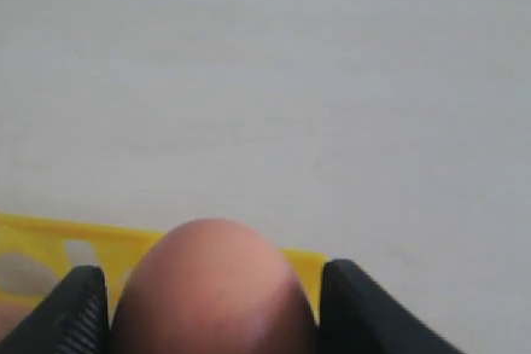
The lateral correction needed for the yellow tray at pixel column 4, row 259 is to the left.
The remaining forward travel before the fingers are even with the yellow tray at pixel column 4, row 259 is 5cm.
